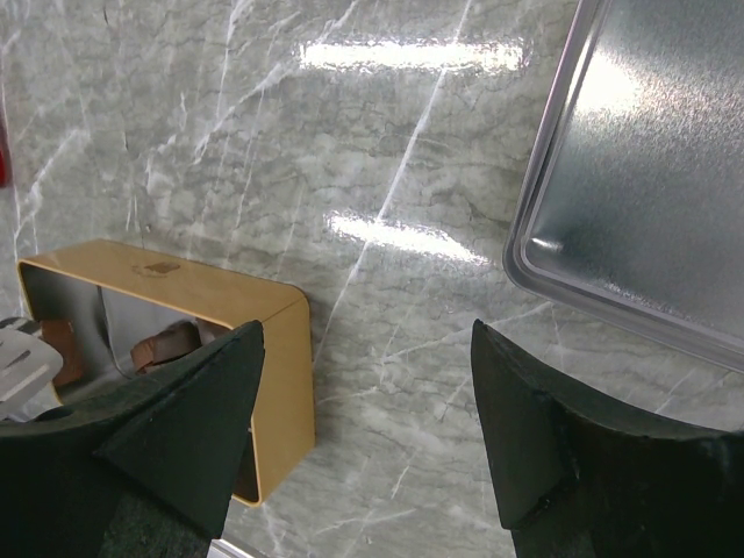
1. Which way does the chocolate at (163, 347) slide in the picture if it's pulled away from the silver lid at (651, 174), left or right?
left
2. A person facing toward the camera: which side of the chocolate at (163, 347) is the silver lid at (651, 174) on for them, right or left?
left
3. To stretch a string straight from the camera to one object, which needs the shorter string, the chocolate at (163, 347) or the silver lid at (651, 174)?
the silver lid
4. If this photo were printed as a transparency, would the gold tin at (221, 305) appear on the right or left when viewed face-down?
right
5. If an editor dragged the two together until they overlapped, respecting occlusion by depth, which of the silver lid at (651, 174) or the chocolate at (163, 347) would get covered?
the chocolate
